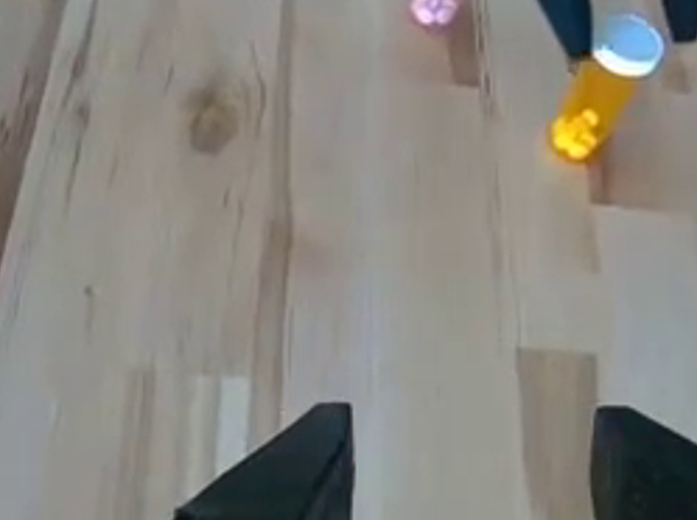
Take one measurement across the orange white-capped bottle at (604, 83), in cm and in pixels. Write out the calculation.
Actual size ≈ 6.4 cm
Endpoints: (559, 151), (645, 23)
Apparent size = √((645 - 559)² + (151 - 23)²) = 154 px
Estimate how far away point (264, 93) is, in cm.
37.3
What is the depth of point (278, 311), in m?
0.324
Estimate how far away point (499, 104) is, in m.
0.395
